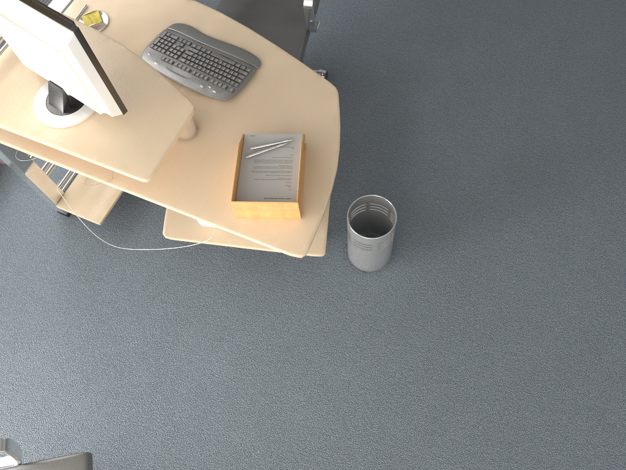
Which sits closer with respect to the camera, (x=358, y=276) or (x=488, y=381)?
(x=488, y=381)

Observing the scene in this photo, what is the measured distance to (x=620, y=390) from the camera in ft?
7.41

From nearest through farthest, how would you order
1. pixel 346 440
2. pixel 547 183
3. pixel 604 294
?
pixel 346 440
pixel 604 294
pixel 547 183

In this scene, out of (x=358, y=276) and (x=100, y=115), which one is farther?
(x=358, y=276)

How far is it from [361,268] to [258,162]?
0.88m

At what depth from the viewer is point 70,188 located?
2704mm

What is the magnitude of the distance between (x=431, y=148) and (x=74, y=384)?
6.75 ft

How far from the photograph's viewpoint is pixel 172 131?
1878 millimetres

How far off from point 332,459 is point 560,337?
112 cm

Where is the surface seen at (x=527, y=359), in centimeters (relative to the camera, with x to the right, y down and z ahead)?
(93, 54, 234)

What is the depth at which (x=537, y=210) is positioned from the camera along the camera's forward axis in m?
2.64

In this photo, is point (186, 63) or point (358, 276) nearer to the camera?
point (186, 63)

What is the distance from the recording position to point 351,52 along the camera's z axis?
314cm

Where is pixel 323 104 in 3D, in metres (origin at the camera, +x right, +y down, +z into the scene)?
(0.04, -0.50, 2.08)

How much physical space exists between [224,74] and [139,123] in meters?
0.43

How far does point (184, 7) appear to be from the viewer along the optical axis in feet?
7.72

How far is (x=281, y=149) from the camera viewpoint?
192cm

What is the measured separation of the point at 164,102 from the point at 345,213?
3.59 feet

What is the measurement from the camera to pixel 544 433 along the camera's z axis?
7.24 feet

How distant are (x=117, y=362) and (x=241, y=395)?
0.59m

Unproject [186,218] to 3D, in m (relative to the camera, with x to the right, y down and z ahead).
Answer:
(-0.57, -0.07, 2.42)

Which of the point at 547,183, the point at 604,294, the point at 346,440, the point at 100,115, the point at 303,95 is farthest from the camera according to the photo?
the point at 547,183

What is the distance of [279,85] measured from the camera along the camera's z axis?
2134 mm
